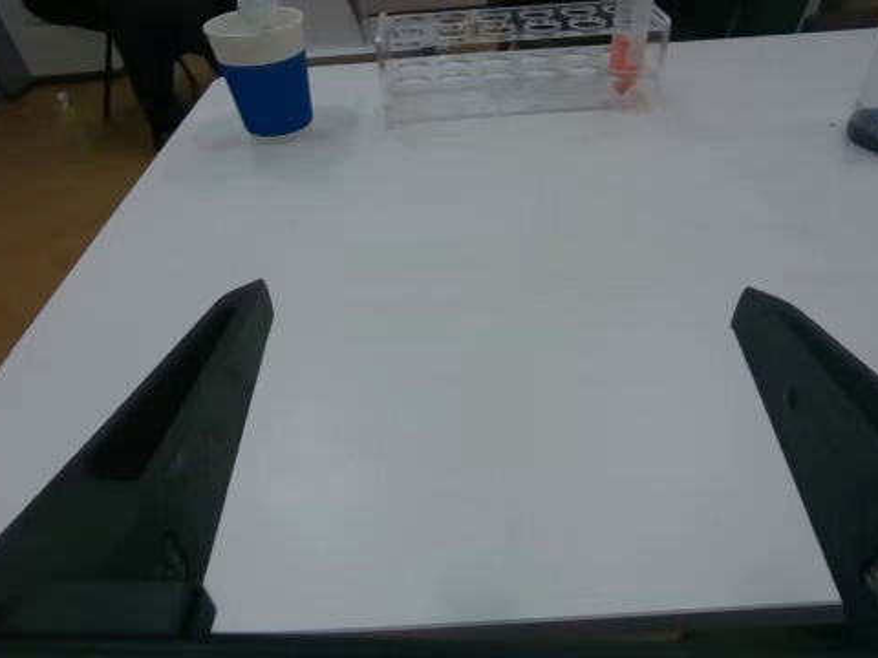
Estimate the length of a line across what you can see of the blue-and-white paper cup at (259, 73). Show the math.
Physical span ~ 6.4 cm
Edges: (225, 77), (307, 69)
Span in pixels = sqrt((307 - 225)**2 + (77 - 69)**2) = 82 px
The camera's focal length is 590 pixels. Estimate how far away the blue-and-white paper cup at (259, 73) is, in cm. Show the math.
Depth = focal length * physical span / span in pixels = 590 * 6.4 / 82 = 46.0 cm
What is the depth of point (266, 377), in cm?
30.3
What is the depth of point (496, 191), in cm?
42.7
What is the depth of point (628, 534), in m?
0.23
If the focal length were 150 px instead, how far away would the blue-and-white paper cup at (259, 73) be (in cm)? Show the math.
Depth = focal length * physical span / span in pixels = 150 * 6.4 / 82 = 11.7 cm
